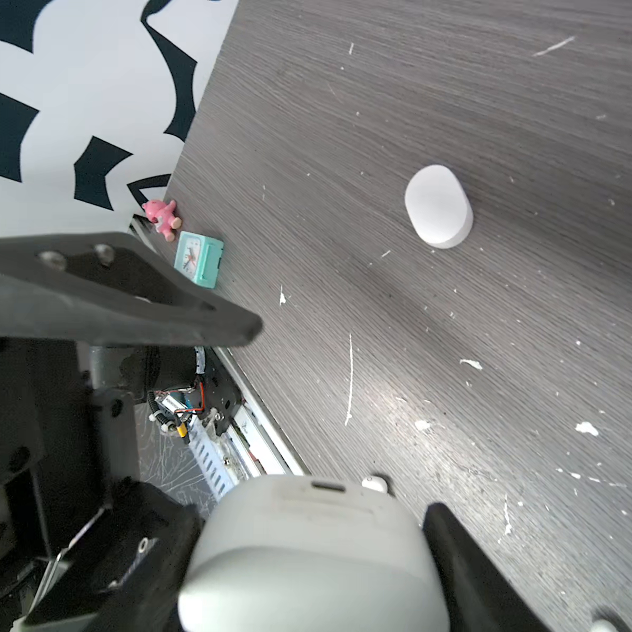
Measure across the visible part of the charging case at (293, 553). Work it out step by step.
Physical span ~ 5.0 cm
Opposite edges: (193, 553), (431, 553)
Apparent span = 431 - 193 = 238 px
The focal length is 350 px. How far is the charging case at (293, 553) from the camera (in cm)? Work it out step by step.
Depth = focal length * physical span / apparent span = 350 * 5.0 / 238 = 7.4 cm
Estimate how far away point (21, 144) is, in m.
0.49
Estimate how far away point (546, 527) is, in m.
0.23
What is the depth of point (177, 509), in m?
0.17
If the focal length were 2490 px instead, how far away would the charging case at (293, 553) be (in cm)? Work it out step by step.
Depth = focal length * physical span / apparent span = 2490 * 5.0 / 238 = 52.3 cm
